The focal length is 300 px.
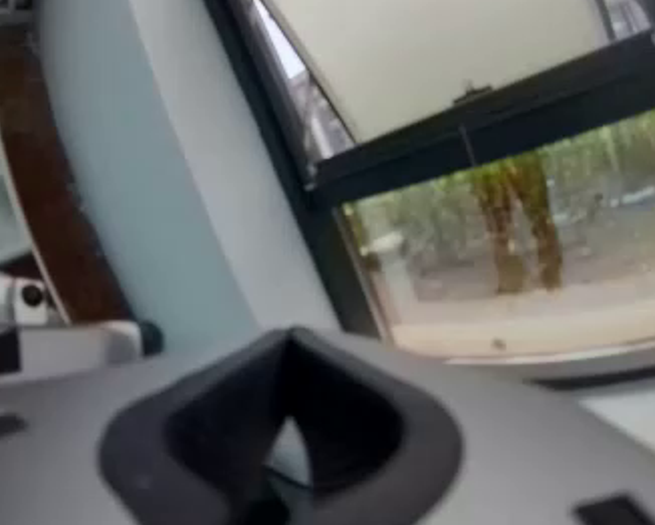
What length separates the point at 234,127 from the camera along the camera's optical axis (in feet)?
2.19

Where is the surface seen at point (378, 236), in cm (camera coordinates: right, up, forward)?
(17.6, 8.5, 104.0)

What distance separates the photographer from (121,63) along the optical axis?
536 millimetres

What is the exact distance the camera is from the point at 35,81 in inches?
38.82

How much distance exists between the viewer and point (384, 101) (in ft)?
2.80

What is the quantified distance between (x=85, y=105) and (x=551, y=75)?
1.34 metres

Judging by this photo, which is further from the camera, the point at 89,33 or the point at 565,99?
the point at 89,33

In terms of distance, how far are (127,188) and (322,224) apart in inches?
24.20

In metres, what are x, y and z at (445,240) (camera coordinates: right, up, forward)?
(0.365, 0.058, 0.931)

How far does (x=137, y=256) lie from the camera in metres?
0.98

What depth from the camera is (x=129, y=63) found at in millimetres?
518

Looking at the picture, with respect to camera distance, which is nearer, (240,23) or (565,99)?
(565,99)

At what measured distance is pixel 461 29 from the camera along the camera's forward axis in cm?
61.6

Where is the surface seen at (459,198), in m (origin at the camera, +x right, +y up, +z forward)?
(0.380, 0.170, 0.833)

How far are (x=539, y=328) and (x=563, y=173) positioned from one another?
513 mm

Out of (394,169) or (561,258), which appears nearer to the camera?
(394,169)

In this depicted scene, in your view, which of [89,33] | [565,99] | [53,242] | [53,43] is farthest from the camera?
[53,242]

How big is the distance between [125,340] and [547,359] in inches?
40.25

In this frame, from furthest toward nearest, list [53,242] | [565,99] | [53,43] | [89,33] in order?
[53,242]
[53,43]
[89,33]
[565,99]

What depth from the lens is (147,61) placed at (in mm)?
481

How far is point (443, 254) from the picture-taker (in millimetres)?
962

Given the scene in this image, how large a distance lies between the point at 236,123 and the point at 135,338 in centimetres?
69.7

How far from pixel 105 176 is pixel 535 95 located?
1.25 metres
